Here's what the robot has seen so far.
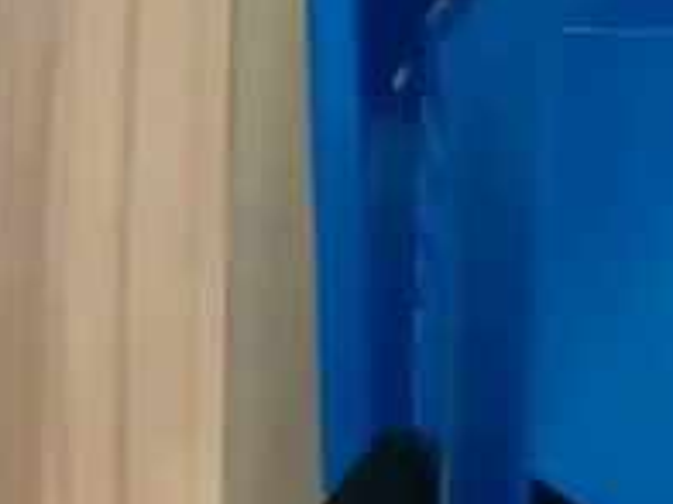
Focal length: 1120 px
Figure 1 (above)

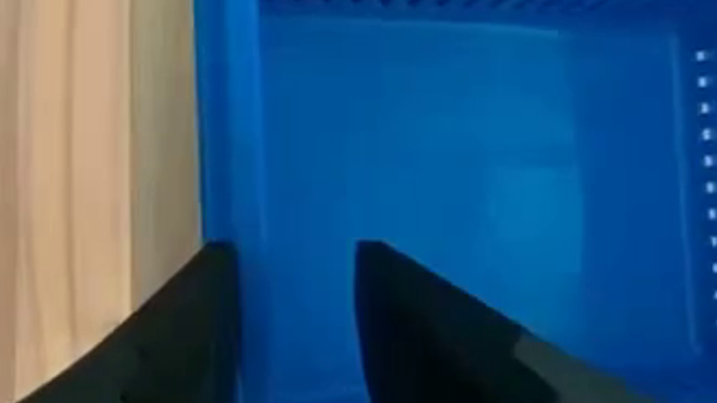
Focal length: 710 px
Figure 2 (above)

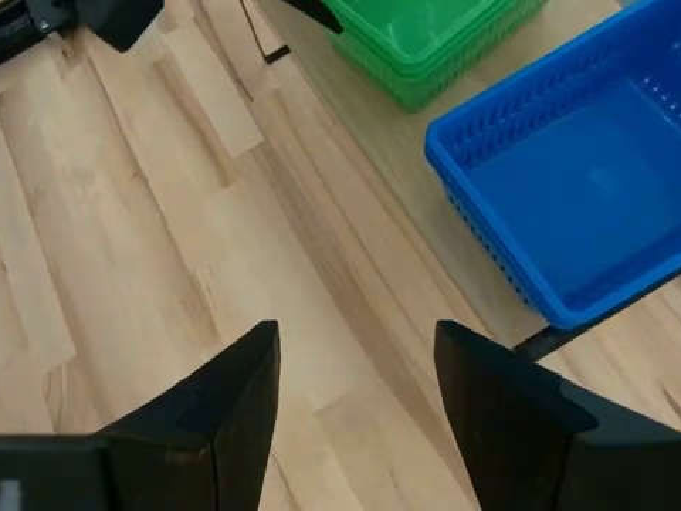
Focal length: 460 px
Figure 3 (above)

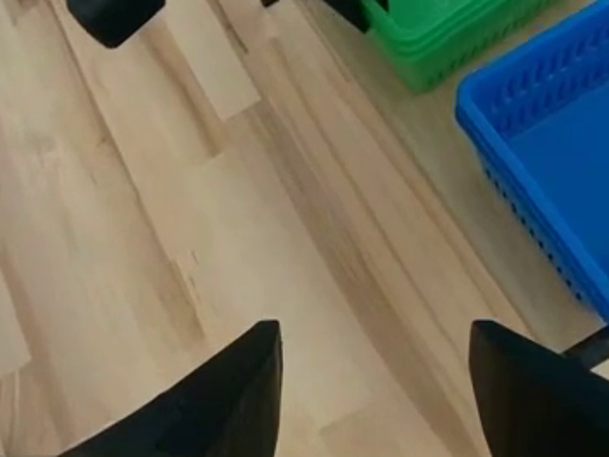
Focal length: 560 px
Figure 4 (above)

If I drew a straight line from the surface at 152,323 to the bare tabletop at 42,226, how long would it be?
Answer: 14.4 centimetres
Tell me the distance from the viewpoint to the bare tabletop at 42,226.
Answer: 50.9 centimetres
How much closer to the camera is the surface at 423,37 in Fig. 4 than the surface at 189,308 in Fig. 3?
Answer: 19.5 centimetres
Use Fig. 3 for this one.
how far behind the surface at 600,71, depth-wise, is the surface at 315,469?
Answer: 13.2 centimetres
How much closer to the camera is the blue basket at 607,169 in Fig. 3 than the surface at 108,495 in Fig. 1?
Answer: 6.4 centimetres
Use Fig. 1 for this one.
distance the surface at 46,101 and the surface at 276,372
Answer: 10.8 centimetres
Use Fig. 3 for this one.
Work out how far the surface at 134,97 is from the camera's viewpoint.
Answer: 53.8 centimetres
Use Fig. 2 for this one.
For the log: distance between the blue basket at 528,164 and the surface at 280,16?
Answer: 7.7 centimetres
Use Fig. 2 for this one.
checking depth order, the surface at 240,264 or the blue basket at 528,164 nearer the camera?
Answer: the surface at 240,264
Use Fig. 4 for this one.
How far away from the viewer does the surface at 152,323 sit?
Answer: 45.8 centimetres
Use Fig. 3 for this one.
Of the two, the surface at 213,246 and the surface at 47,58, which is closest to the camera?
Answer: the surface at 213,246
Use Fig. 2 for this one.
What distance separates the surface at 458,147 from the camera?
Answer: 19.1 centimetres
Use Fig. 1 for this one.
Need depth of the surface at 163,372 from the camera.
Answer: 33.8 centimetres
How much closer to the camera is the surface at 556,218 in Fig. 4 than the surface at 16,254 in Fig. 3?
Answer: 29.5 centimetres
